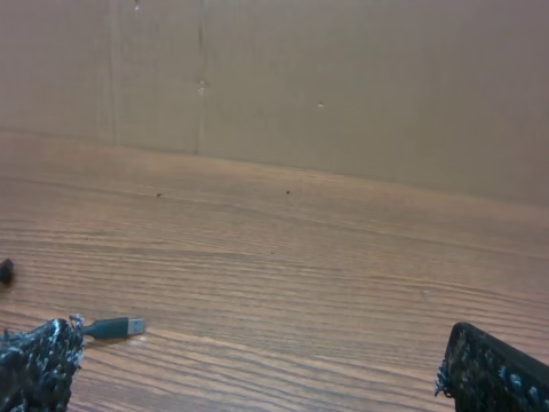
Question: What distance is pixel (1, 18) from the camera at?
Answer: Estimated at 573 millimetres.

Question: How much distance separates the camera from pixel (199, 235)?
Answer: I'd say 436 millimetres.

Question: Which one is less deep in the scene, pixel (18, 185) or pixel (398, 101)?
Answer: Pixel (18, 185) is the nearer one.

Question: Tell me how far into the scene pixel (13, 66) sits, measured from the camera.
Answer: Maybe 606 millimetres.

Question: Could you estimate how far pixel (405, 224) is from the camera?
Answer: About 509 millimetres.

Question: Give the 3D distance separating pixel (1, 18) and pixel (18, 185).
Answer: Close to 295 millimetres.

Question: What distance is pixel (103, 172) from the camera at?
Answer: It's roughly 551 millimetres from the lens.

